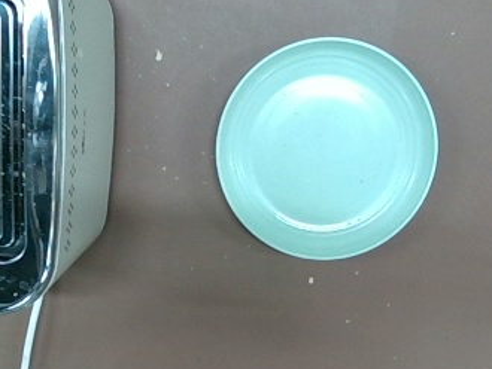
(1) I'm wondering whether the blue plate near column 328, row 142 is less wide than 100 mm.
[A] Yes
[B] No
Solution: [B] No
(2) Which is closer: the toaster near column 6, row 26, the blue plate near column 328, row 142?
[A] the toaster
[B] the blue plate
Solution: [A] the toaster
